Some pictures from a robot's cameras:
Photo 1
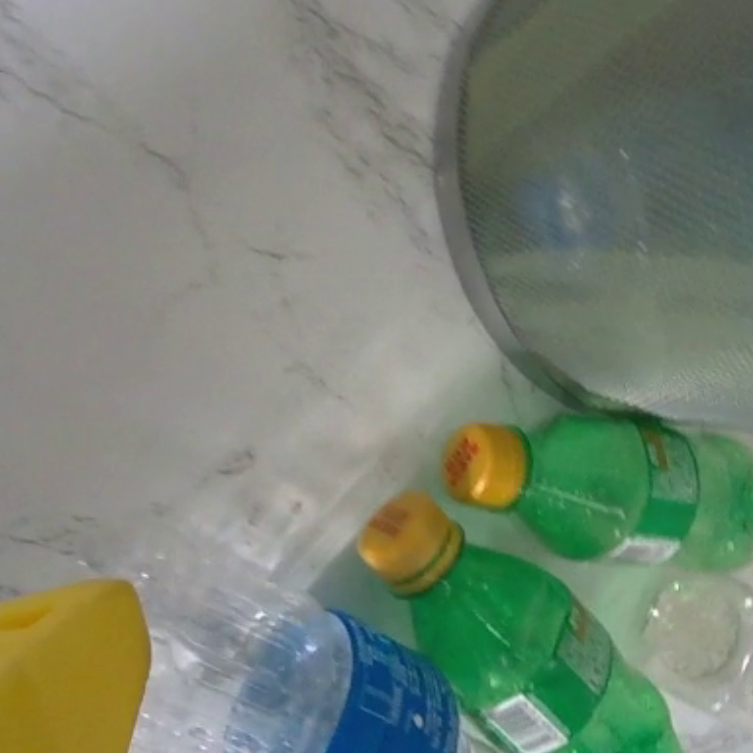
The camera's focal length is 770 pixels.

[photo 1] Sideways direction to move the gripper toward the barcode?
Right
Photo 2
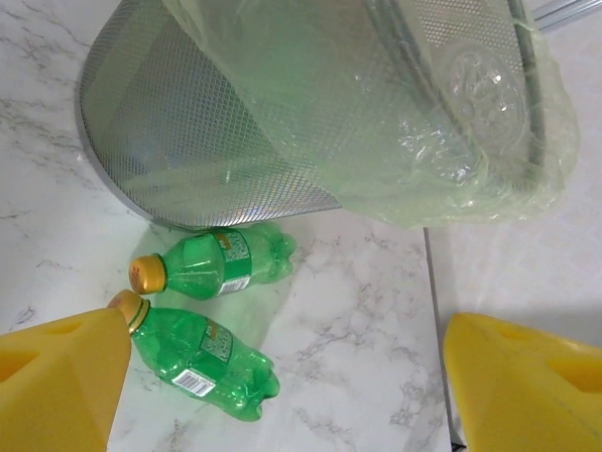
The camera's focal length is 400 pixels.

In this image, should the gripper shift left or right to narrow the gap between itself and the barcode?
Left
